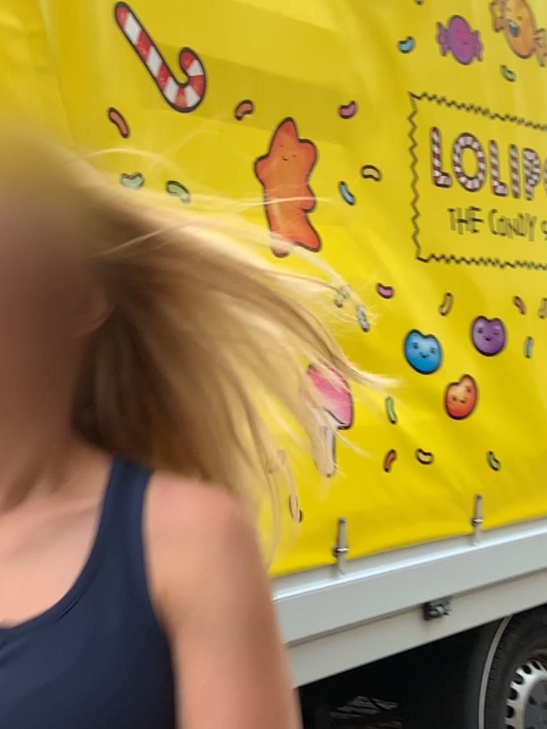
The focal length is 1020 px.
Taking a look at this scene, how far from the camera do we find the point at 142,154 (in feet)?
6.91

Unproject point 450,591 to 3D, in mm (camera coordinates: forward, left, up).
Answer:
(2833, -489, -629)

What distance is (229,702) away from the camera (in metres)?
0.68

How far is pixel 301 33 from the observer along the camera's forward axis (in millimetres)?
2494

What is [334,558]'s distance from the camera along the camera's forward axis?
240 cm

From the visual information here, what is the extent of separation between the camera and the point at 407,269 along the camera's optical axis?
107 inches

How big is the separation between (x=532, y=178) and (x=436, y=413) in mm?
879

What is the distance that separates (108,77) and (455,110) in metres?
1.21

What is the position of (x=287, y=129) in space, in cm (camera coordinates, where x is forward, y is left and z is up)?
(245, -3, 55)

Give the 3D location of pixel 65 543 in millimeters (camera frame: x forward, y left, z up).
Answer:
(720, 149, -128)

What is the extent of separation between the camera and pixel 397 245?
2.71 meters

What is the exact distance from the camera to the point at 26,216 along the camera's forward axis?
0.73 m

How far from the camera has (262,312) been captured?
78cm

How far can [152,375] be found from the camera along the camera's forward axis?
31.2 inches

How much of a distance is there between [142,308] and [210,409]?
9cm
